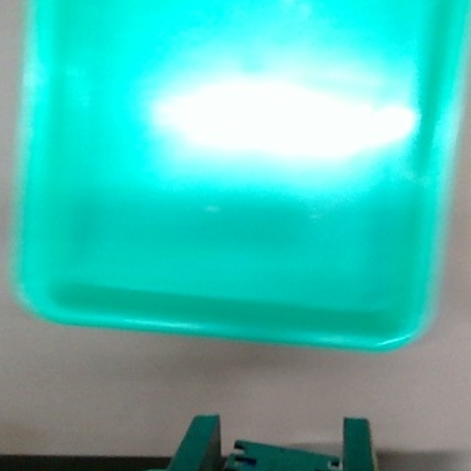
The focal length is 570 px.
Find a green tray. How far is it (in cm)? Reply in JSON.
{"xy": [245, 72], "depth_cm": 35.6}
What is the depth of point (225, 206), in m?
0.366
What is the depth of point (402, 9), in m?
0.358
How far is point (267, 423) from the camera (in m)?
0.391
